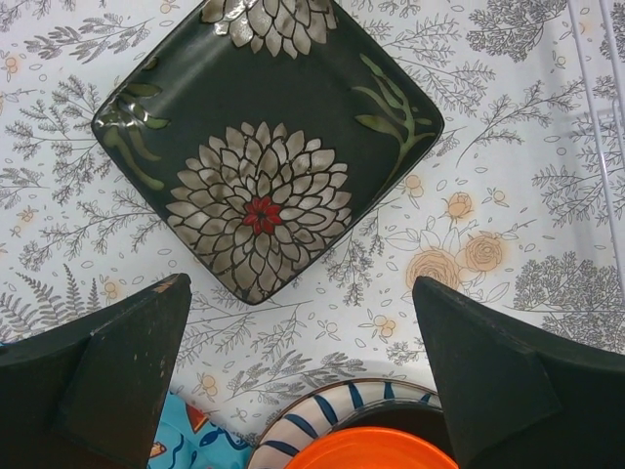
Horizontal side of the fingertips where the black square flowered plate near <266, 126> appears: left
For the black square flowered plate near <266, 126> versus the striped plate near <309, 419> in the camera frame, the vertical direction is up.
